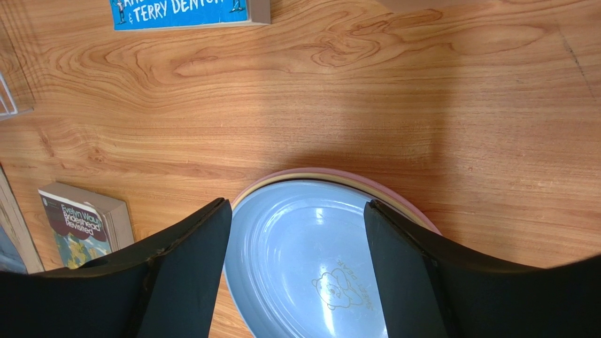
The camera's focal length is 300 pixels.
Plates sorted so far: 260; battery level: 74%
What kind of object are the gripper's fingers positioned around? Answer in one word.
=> Plates
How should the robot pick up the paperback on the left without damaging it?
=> Grip it gently by its sides, keeping it closed.
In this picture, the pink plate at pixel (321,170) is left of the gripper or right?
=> right
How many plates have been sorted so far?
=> So far, 260 plates have been sorted.
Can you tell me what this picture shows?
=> A black two-fingered gripper reaches over a stack of plates with a light blue one on top, on a wood-grain surface with books nearby.
